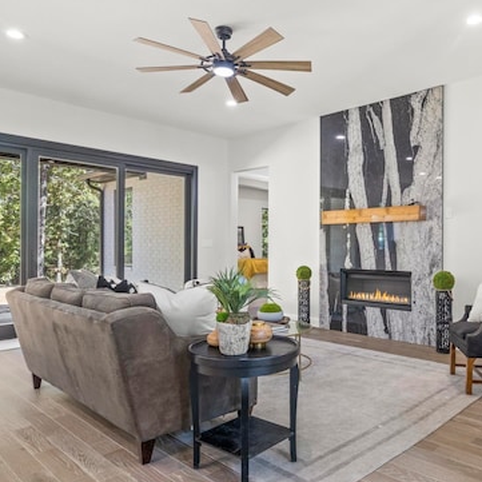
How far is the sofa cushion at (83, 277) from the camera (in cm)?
358.5
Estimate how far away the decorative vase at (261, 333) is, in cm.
222.3
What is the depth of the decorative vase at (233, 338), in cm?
209.2
